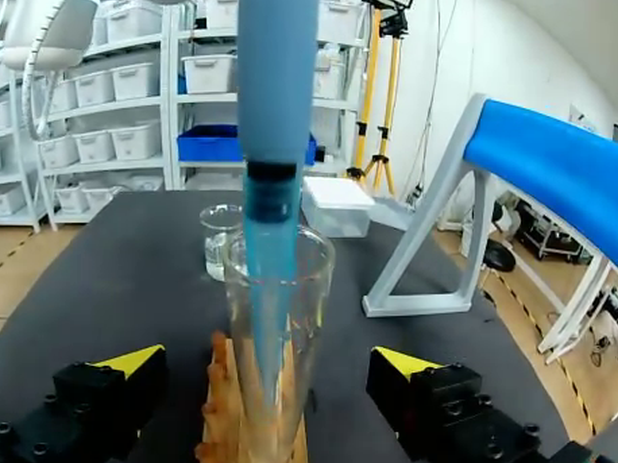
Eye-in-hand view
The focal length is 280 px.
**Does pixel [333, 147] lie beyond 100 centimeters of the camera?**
Yes.

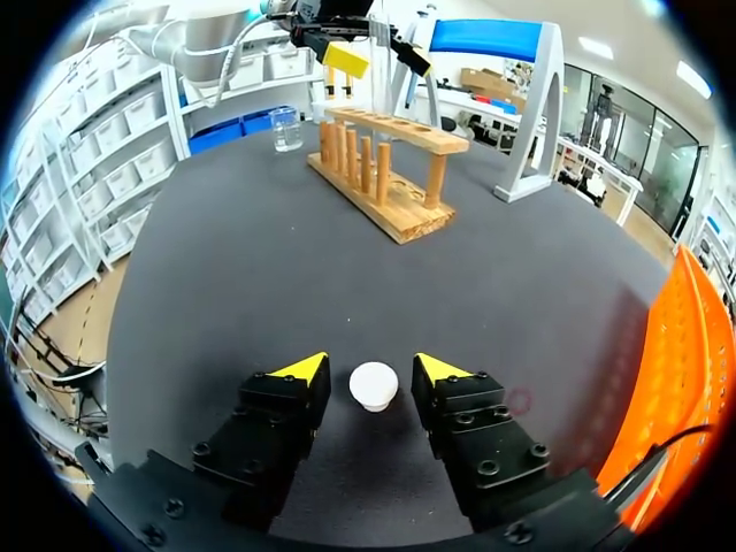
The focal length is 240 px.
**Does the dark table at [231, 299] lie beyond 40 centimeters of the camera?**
No.

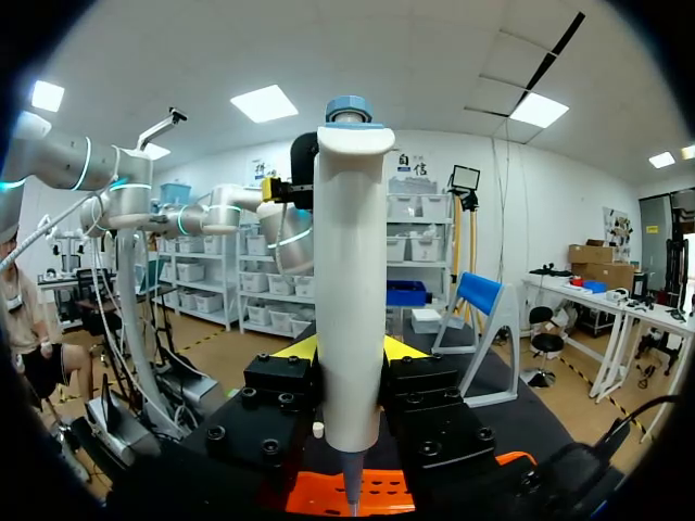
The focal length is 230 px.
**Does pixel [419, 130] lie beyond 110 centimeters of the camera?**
Yes.

